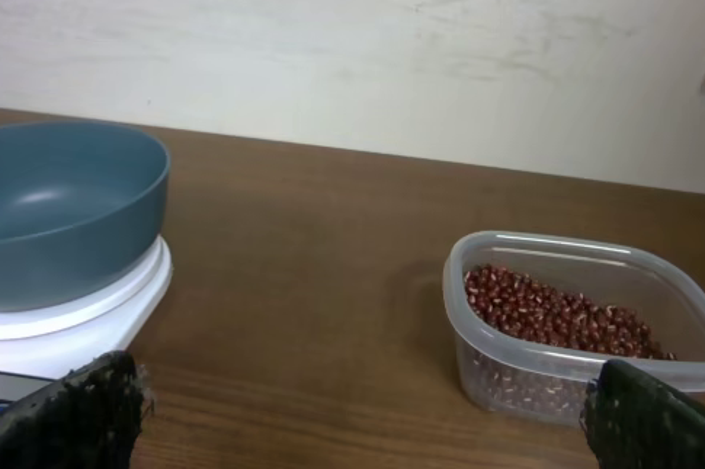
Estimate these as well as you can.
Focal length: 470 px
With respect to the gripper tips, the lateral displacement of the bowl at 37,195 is 26.1 centimeters left.
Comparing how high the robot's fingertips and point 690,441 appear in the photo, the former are higher.
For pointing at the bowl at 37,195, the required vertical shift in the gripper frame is down.
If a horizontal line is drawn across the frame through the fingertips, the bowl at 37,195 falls above it.
